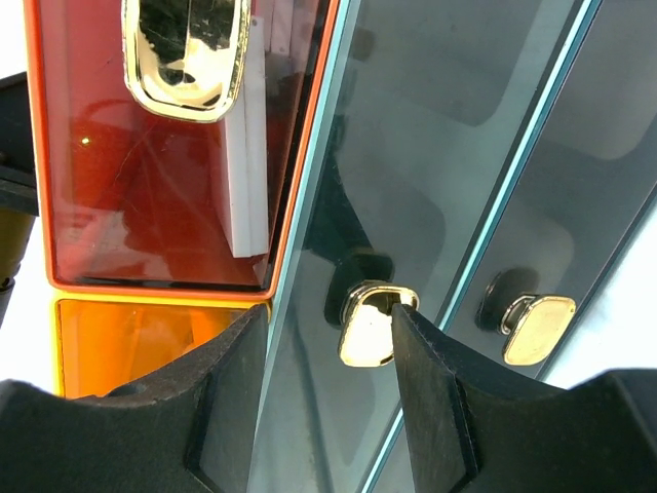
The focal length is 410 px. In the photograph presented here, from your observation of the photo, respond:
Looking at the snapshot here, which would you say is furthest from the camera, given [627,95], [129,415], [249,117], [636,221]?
[636,221]

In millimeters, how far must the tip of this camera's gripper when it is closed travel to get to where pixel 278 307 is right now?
18

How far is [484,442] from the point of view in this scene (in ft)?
0.19

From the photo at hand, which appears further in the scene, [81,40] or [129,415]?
[81,40]

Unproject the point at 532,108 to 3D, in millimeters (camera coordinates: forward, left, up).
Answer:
(136, -67, 48)

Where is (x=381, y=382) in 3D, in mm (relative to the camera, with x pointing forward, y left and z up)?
(183, -22, -60)

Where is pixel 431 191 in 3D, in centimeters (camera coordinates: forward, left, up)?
(14.3, -3.5, 2.0)

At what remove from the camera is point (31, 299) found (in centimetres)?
47.4

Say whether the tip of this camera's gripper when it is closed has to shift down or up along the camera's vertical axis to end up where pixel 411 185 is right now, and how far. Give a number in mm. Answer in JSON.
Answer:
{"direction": "up", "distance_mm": 45}

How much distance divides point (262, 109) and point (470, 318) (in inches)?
4.95

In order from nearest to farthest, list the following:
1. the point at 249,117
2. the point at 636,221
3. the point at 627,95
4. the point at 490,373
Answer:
1. the point at 490,373
2. the point at 249,117
3. the point at 627,95
4. the point at 636,221

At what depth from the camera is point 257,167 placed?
0.12 m

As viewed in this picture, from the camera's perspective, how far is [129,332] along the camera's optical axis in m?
0.14

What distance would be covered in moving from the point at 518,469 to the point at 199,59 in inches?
4.07

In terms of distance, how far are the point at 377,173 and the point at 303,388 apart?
96 millimetres

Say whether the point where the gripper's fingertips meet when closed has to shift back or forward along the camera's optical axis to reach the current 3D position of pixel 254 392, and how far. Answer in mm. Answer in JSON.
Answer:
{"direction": "back", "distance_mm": 35}

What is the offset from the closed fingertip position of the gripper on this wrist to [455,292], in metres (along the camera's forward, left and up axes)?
(0.020, -0.053, 0.005)

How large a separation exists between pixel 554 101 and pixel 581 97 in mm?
10

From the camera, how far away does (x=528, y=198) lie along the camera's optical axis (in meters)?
0.15

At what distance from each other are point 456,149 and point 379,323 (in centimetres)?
6.7

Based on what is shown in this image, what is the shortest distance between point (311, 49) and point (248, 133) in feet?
0.10

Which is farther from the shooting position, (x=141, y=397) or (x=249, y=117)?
(x=249, y=117)

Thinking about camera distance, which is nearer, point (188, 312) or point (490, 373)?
point (490, 373)

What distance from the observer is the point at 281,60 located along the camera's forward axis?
110 mm

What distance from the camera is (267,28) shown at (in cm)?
10.5

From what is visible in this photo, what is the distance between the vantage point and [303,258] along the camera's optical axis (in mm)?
142

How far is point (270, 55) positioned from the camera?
0.11m
